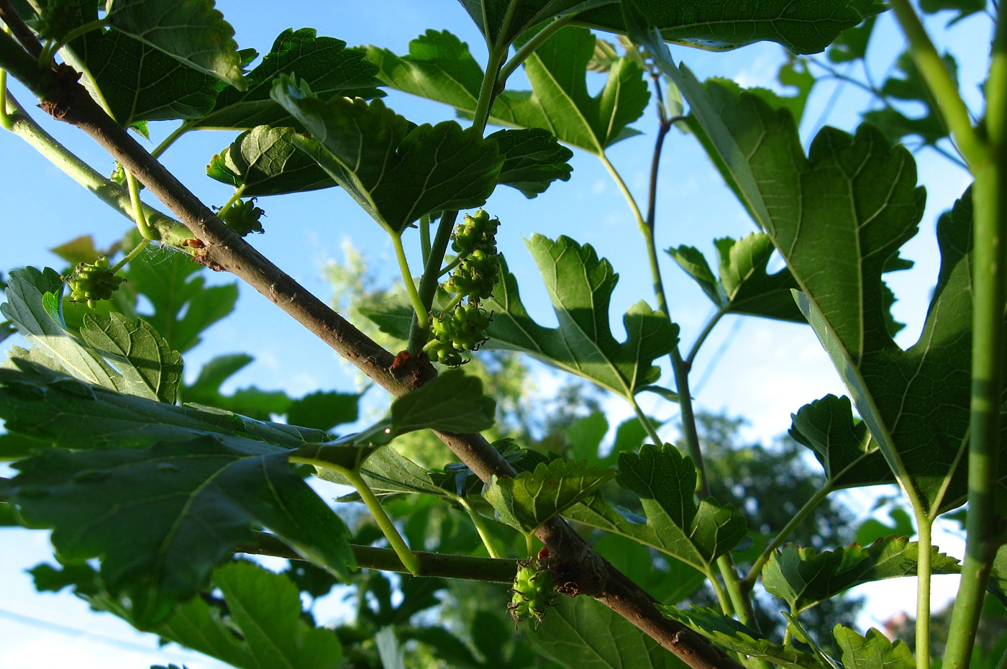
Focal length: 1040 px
**What's the distance to the green leaf located at x=850, y=287 from the camera position, in centimetres? Roughly is fine. Use a full sentence.**
The scene depth at the green leaf located at x=850, y=287 is 19 centimeters.

**what is distance of the unripe green mulberry located at x=457, y=334 to the camera
Give it in centimetres. Roughly is fine. Use a full sentence.**
The unripe green mulberry located at x=457, y=334 sits 21 centimeters from the camera.

**Tell me the distance from the viewpoint to the cluster of green berry located at x=466, y=288. Give it in centimetres. Roughly is fine. Use a full sentence.**
The camera sees the cluster of green berry located at x=466, y=288 at a depth of 21 centimeters.

**whats closer to the camera the spot at x=935, y=472 or the spot at x=818, y=183
Use a full sentence.**
When the spot at x=935, y=472 and the spot at x=818, y=183 are compared by distance to the camera, the closer is the spot at x=818, y=183.

**So how far away from us is the spot at x=716, y=117 in this picture, in centimetres? Roughly is fine. Use a full sentence.**
Relative to the camera, the spot at x=716, y=117 sits at a depth of 17 centimeters.

**Are the camera and the spot at x=867, y=189 separated by more than 40 centimeters? (Y/N)**
N

